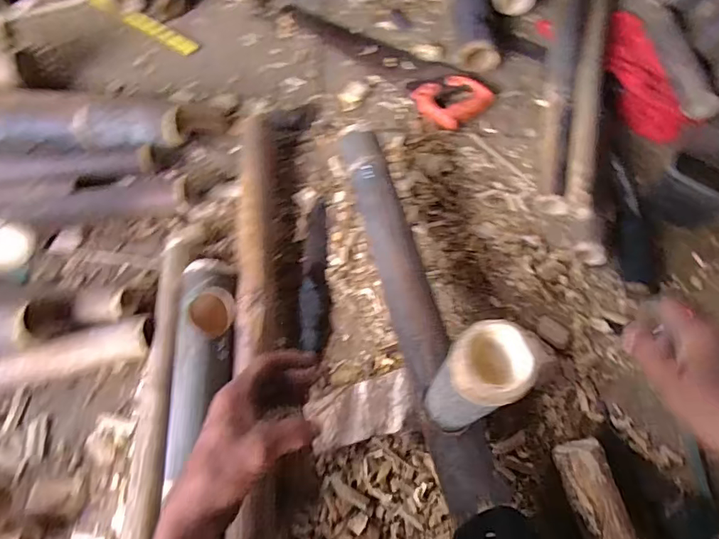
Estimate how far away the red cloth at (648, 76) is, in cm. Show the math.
Edge pixels: (611, 15), (673, 141)
Real size ≈ 27.7 cm
Size in the image = √((673 − 611)² + (141 − 15)²) = 140 px
Focal length ≈ 470 px
Distance from the camera = focal length × real size ÷ size in the image = 470 × 27.7 ÷ 140 = 93.0 cm
